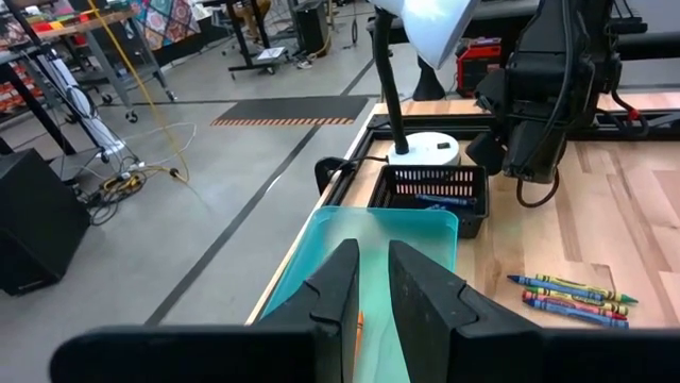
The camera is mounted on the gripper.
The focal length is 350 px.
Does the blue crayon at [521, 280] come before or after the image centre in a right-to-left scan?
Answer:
before
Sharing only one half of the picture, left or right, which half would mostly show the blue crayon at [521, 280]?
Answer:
right
